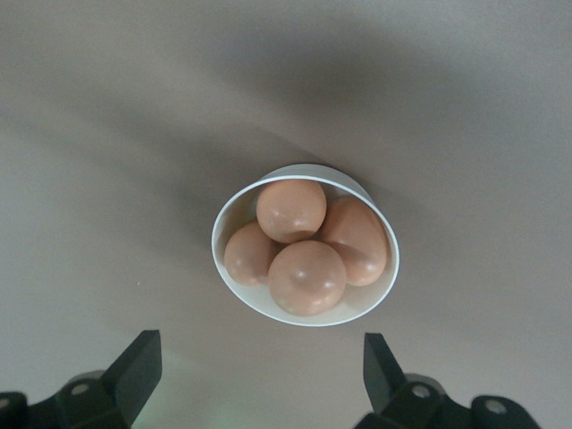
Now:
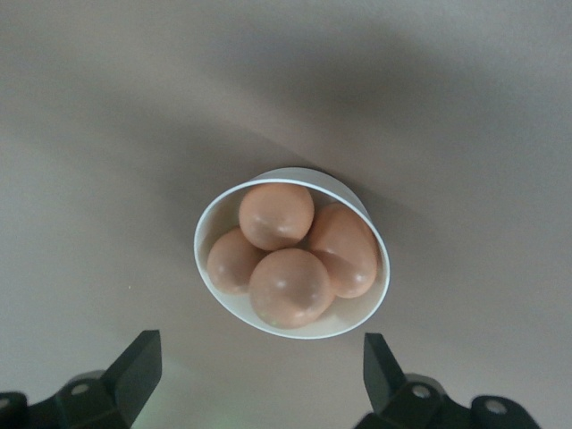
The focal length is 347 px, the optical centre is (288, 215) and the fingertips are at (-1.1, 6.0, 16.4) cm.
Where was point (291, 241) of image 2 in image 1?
[307, 234]
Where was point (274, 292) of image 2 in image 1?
[295, 282]
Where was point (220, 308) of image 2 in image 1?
[230, 301]
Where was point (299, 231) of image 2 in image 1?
[315, 224]
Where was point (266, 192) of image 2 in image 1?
[283, 188]
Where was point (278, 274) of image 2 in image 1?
[298, 265]
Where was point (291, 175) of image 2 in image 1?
[305, 171]
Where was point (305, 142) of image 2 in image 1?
[313, 139]
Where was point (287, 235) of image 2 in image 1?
[303, 228]
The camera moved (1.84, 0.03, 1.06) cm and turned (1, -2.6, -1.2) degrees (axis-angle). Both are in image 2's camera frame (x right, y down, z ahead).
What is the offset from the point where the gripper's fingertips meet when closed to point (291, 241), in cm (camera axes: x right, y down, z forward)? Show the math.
Same point in image 1: (307, 234)
Lens distortion: small
Without the rotation = (307, 234) rotated by (-1, 2.6, 1.2) degrees = (322, 241)
Shift in x = 322 − 291 = 31 px
Pixels from centre = 322 − 288 = 34 px
Depth = (focal length × move right − pixels from centre × move ahead) ÷ shift = (347 × 1.84 − 34 × 1.06) ÷ 31 = (638.48 − 36.04) ÷ 31 = 602.44 ÷ 31 = 19.4 cm
Right of the camera = (x − centre x) × depth ÷ focal length = (291 − 288) × 19.4 ÷ 347 = 0.2 cm
Down from the camera = (y − centre y) × depth ÷ focal length = (241 − 215) × 19.4 ÷ 347 = 1.5 cm
From the fingertips = (right, down, depth) − fingertips = (0.2, 1.5, 19.4) − (-1.1, 6.0, 16.4) = (1.3, -4.5, 3.0) cm
Between the fingers? no
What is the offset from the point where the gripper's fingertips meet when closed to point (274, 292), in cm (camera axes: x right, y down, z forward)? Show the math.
Same point in image 1: (295, 282)
Lens distortion: small
Without the rotation = (295, 282) rotated by (-1, 2.6, 1.2) degrees = (309, 289)
Shift in x = 309 − 274 = 35 px
Pixels from centre = 309 − 288 = 21 px
Depth = (focal length × move right − pixels from centre × move ahead) ÷ shift = (347 × 1.84 − 21 × 1.06) ÷ 35 = (638.48 − 22.26) ÷ 35 = 616.22 ÷ 35 = 17.6 cm
Right of the camera = (x − centre x) × depth ÷ focal length = (274 − 288) × 17.6 ÷ 347 = -0.7 cm
Down from the camera = (y − centre y) × depth ÷ focal length = (292 − 215) × 17.6 ÷ 347 = 3.9 cm
From the fingertips = (right, down, depth) − fingertips = (-0.7, 3.9, 17.6) − (-1.1, 6.0, 16.4) = (0.4, -2.1, 1.2) cm
Between the fingers? no
